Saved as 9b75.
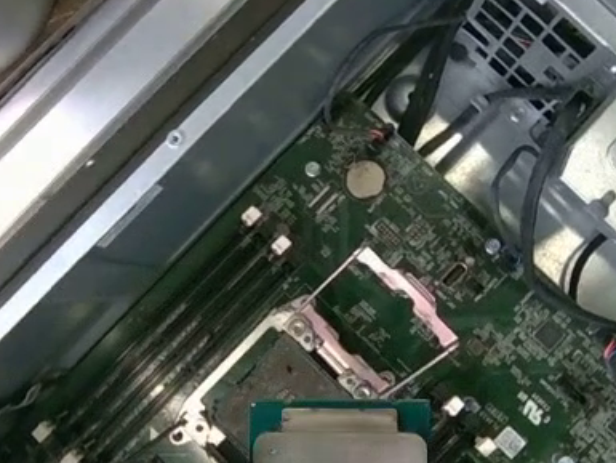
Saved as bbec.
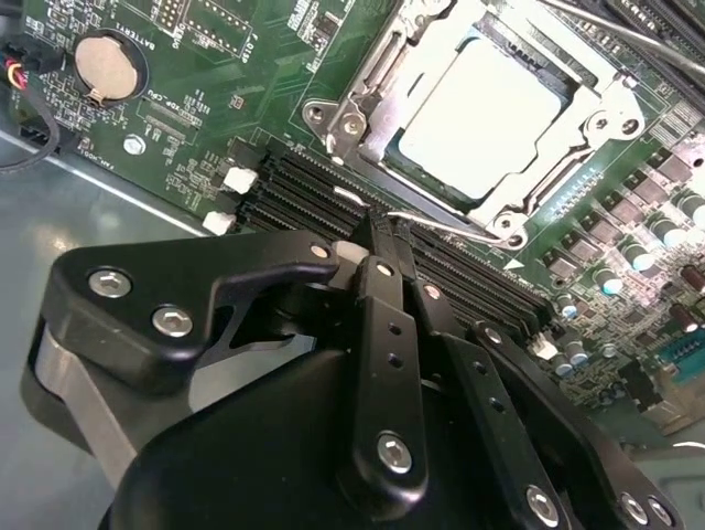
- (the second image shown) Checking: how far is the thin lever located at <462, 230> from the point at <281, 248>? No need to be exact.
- ~10 centimeters
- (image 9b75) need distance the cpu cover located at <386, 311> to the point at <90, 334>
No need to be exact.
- ~15 centimeters
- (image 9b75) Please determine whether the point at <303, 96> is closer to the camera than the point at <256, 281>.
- yes
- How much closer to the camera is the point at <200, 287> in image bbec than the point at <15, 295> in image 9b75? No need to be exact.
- 10 centimeters
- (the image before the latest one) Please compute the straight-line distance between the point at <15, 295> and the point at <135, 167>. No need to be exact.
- ~5 centimeters
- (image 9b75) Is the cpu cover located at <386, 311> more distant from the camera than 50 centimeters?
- no
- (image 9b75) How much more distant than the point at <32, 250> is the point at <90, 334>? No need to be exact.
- ~14 centimeters
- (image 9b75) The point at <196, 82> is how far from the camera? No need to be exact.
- ~18 centimeters
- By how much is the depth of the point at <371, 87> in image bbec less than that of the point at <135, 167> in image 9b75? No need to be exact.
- 4 centimeters
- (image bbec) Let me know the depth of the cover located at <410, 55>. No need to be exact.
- ~13 centimeters
